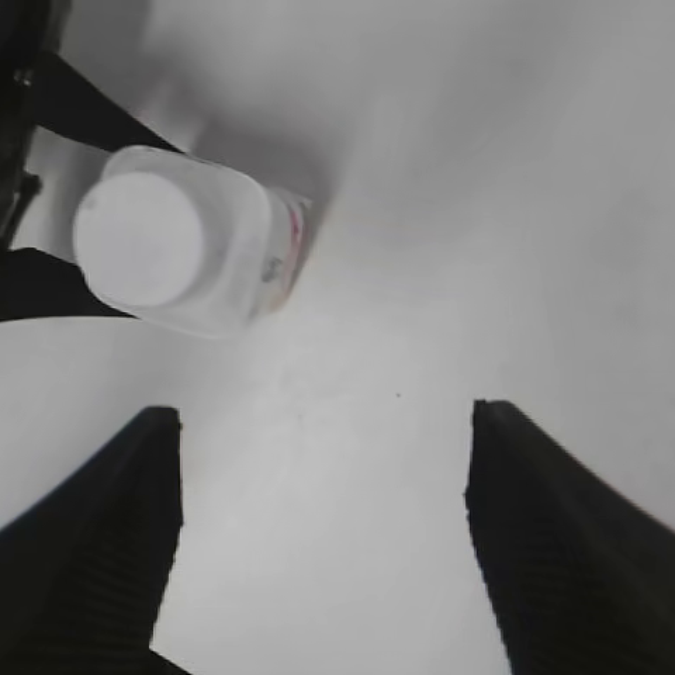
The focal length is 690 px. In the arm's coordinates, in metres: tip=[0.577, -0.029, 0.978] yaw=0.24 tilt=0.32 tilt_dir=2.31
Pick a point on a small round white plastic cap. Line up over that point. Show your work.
Small round white plastic cap: pixel (139, 242)
Where the gripper would land: (383, 306)
Error right in the picture ≈ -0.062 m
Error up in the picture ≈ 0.034 m
Picture right, in the arm's axes = (cos(yaw), sin(yaw)) = (cos(0.24), sin(0.24)) = (0.971, 0.238)
Picture up, in the arm's axes = (-sin(yaw), cos(yaw)) = (-0.238, 0.971)
Move = error right · picture right + error up · picture up = -0.062 · (0.971, 0.238) + 0.034 · (-0.238, 0.971) = (-0.068, 0.018) m
New position = tip + move = (0.577, -0.029) + (-0.068, 0.018) = (0.509, -0.011) m
Distance to move = √((-0.068)² + 0.018²) = 0.070 m
Lined up before moving (within 0.02 m)? 0.070 ≥ 0.02, so no
